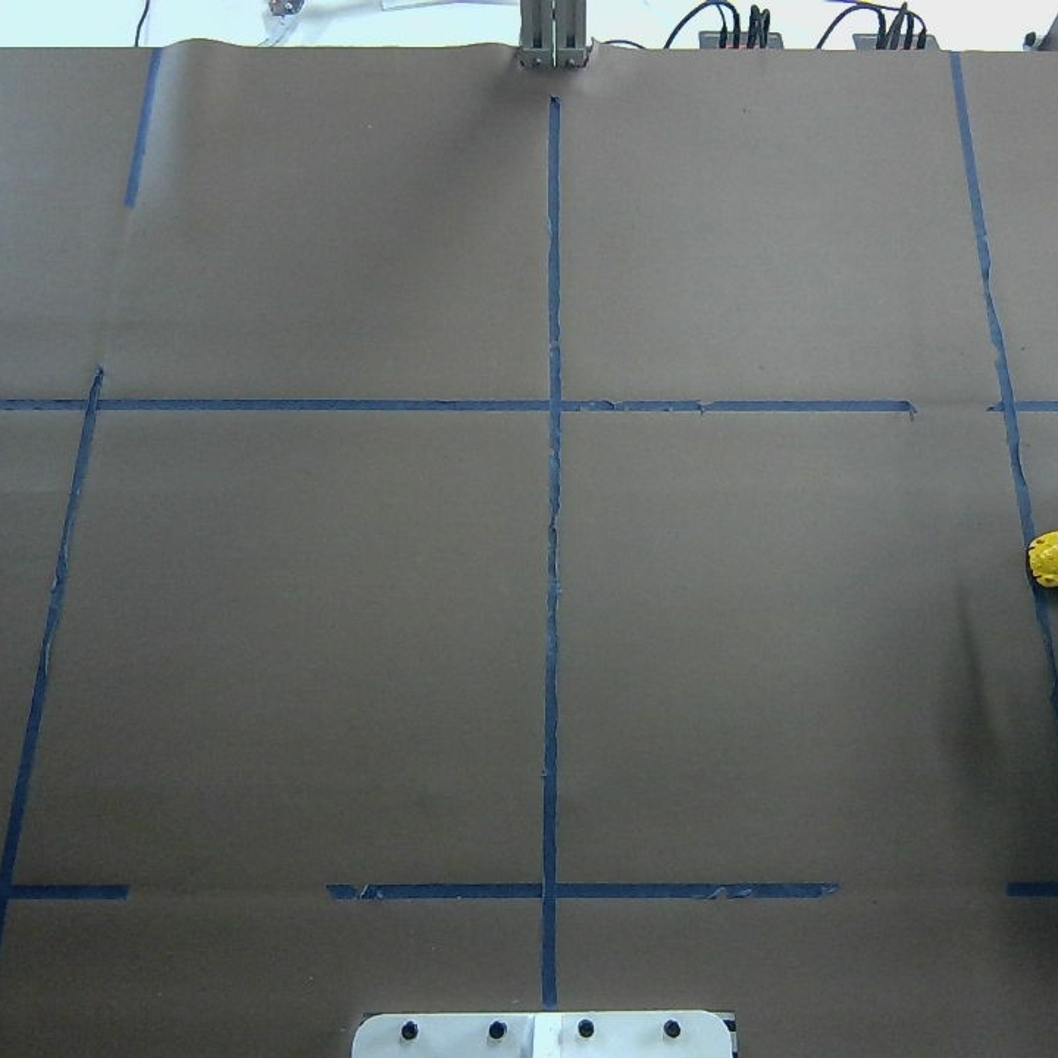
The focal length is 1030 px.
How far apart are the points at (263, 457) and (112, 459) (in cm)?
12.6
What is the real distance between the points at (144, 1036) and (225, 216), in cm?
69.7
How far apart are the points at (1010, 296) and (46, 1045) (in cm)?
98.1
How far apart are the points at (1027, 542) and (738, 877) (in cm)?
36.6
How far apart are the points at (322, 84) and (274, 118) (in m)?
0.060
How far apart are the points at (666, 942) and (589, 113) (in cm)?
76.3
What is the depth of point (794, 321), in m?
0.933
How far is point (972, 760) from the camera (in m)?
0.793
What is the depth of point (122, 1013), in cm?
72.4
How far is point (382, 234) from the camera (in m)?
0.968
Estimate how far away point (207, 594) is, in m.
0.833
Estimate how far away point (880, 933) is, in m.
0.752
